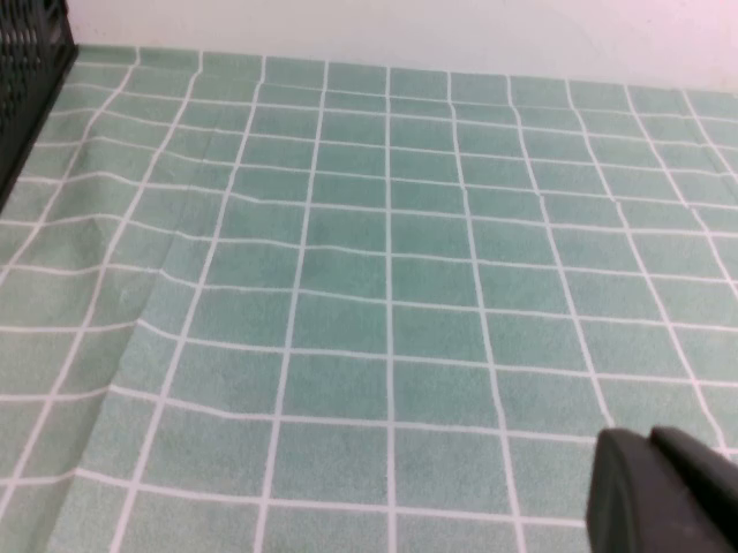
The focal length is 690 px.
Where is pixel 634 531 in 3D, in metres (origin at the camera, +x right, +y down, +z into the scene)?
(0.032, 0.029, 0.082)

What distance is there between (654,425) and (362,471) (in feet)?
0.416

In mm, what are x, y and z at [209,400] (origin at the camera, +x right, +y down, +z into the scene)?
(-62, 48, 288)

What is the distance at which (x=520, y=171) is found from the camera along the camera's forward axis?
0.435 m

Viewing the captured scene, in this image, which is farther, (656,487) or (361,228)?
(361,228)

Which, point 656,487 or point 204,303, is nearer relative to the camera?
point 656,487

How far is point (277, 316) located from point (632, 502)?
25.0 cm

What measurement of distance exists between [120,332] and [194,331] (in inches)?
1.25

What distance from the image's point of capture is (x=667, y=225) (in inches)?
16.07

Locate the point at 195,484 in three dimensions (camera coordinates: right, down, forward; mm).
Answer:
(-61, 75, 260)

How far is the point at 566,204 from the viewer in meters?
0.414

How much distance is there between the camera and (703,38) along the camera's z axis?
1.660 feet

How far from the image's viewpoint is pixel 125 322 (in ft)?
1.032

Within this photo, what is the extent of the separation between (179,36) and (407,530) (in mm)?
389

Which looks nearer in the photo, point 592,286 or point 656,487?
point 656,487

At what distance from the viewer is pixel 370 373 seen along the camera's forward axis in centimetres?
30.6

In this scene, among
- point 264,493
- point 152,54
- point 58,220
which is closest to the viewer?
point 264,493

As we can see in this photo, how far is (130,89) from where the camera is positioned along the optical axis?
1.514 feet

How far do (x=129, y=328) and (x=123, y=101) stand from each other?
0.658 feet

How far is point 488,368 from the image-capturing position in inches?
12.43

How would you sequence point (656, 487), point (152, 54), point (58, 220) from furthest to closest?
point (152, 54)
point (58, 220)
point (656, 487)

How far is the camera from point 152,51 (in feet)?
1.639

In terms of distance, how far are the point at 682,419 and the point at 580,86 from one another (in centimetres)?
29.9
